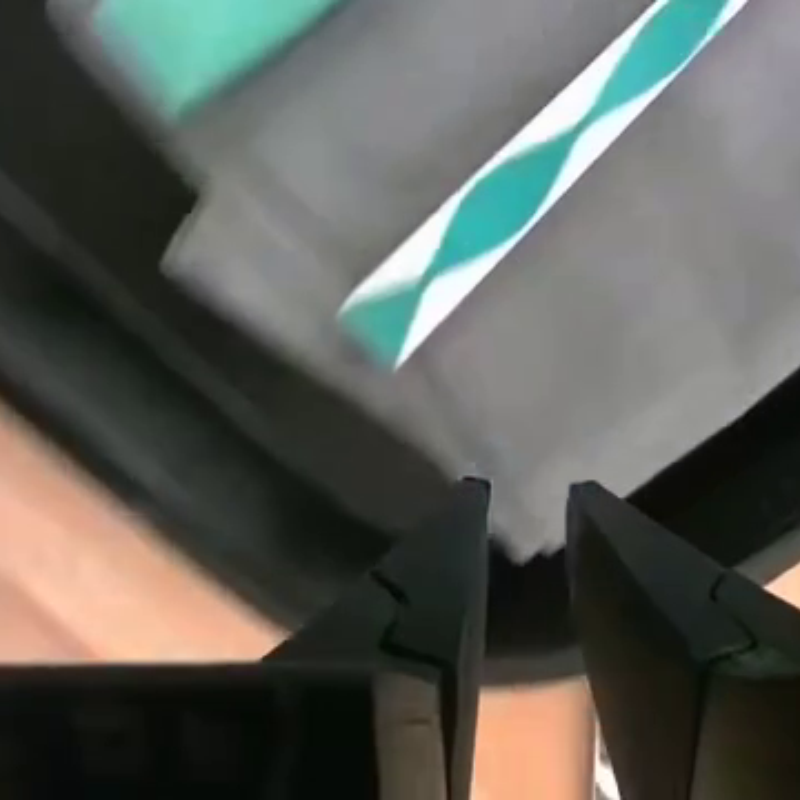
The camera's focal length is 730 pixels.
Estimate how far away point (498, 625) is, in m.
0.15
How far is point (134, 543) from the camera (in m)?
0.17
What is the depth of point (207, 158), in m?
0.12
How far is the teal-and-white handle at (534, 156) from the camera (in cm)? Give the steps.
Actual size ≈ 1.2 cm
Opposite edges: (514, 137), (567, 188)
Apparent size = √((567 - 514)² + (188 - 137)²) = 74 px
Depth = focal length · actual size / apparent size = 730 · 1.2 / 74 = 11.8 cm
